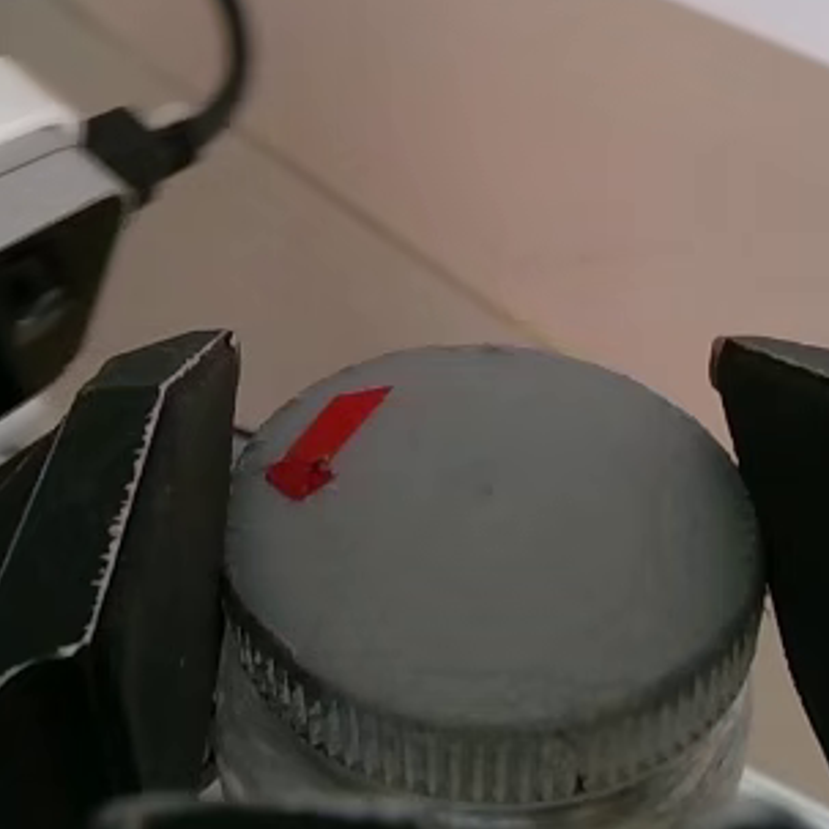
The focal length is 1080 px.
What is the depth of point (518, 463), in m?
0.095
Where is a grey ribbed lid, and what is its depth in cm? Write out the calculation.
Position in the image: (491, 564)
Opposite edges: (228, 575), (761, 575)
Span in pixels = 761 − 228 = 533 px
Physical span ≈ 4.2 cm
Depth = focal length × physical span / span in pixels = 1080 × 4.2 / 533 = 8.5 cm
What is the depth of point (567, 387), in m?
0.105
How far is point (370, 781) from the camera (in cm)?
7.8
